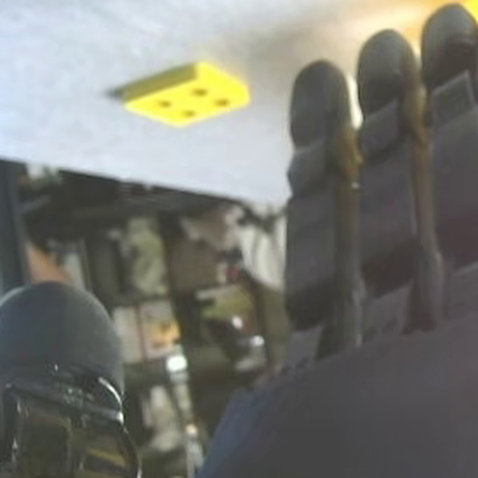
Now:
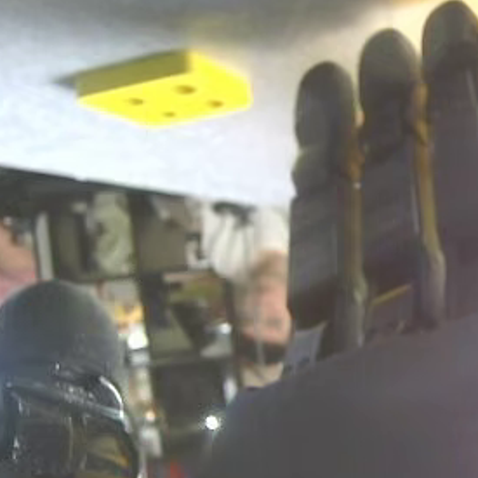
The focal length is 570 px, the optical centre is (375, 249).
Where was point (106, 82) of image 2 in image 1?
[143, 90]
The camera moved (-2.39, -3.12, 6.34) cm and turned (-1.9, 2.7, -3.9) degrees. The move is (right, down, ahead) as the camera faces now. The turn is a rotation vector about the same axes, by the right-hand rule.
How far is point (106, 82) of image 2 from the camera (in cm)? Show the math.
Match in image 1: (143, 90)
Lens distortion: small
Corrected for the turn = (143, 90) rotated by (1.9, -2.7, 3.9) degrees = (121, 49)
Shift in y = 49 - 82 = -33 px
Pixels from centre = 49 - 249 = -200 px
Depth = (focal length * move down - pixels from centre * move ahead) / shift = (570 * (-3.12) - (-200) * 6.34) / (-33) = (-1778.4 - (-1268)) / (-33) = -510.4 / (-33) = 15.5 cm
